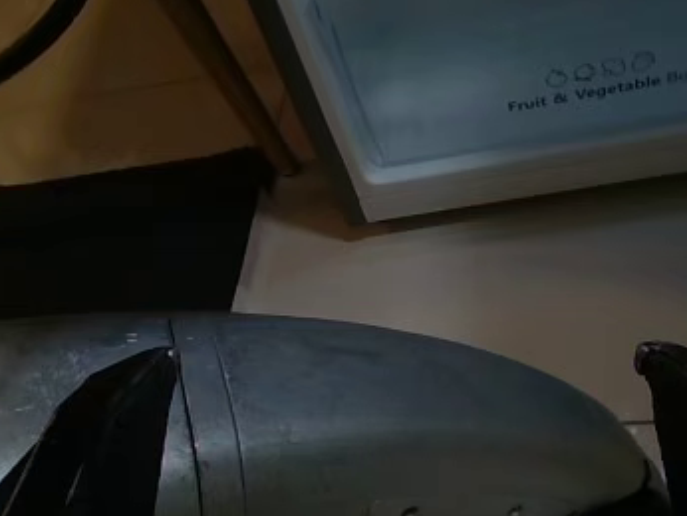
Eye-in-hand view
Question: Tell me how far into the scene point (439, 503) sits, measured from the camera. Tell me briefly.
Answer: Around 24.9 cm.

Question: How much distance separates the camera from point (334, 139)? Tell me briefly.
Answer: Point (334, 139) sits about 75.7 cm away.

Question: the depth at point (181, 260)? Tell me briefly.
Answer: The depth is 87.9 cm.

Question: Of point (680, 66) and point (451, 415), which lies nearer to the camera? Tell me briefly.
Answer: Should be point (451, 415).

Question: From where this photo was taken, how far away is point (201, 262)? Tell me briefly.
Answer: Roughly 87.2 cm from the viewpoint.

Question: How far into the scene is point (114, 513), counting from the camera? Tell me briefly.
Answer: Somewhere near 8.5 cm.

